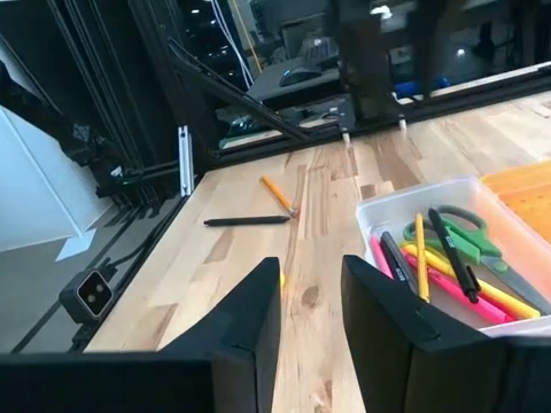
If you swept your gaze across the photo from one side edge to the other, which edge, left or right, should you start from to reach the yellow marker at (517, 308) as late as possible?
left
If this photo were printed on thin paper and viewed from the back against a light, which side would the yellow marker at (517, 308) be on, right or left?
left
Should the camera swing left or right to carry the scissors at (479, 251) away from the centre of the view?
left
